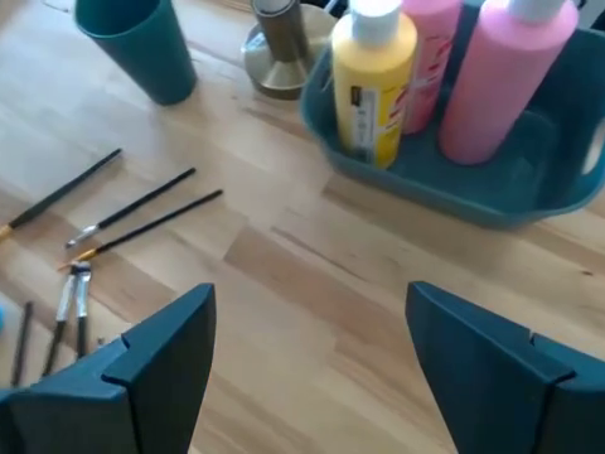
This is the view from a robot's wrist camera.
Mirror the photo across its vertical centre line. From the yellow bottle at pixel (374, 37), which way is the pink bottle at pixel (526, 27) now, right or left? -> left
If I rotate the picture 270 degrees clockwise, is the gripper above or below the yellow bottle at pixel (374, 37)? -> below
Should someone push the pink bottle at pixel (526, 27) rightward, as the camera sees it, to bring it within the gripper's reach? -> no
